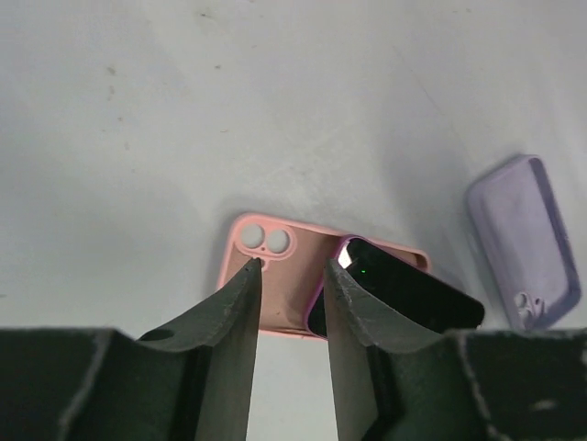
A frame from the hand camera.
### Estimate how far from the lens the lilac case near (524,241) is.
30.7 cm.

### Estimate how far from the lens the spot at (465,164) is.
27.7 cm.

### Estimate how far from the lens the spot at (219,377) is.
6.9 cm.

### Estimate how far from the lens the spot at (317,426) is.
26.6 cm.

